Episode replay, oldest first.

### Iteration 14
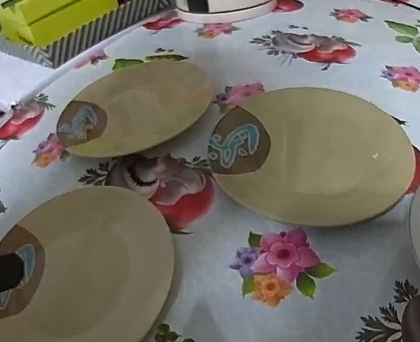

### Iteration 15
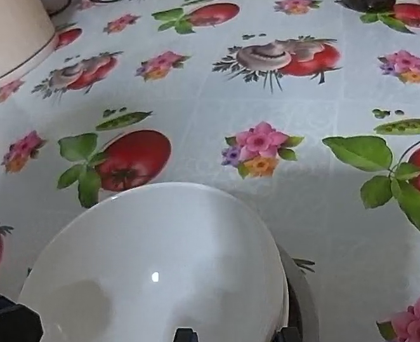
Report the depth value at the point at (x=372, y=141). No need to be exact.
269 millimetres
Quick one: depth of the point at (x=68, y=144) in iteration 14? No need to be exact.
325 millimetres
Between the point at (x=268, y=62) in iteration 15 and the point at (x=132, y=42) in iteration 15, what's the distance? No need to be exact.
193 millimetres
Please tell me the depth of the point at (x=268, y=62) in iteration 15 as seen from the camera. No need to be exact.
363 millimetres
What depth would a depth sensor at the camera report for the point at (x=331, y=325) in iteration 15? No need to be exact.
190 millimetres
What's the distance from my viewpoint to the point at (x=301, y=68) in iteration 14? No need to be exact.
383 millimetres
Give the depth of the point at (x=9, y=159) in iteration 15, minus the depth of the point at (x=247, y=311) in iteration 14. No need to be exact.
166 millimetres
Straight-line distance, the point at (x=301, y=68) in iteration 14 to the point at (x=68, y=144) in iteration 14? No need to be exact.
236 millimetres
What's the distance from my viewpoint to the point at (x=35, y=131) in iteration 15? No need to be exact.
392 millimetres
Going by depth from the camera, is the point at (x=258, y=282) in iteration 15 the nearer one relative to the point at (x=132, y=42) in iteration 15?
yes
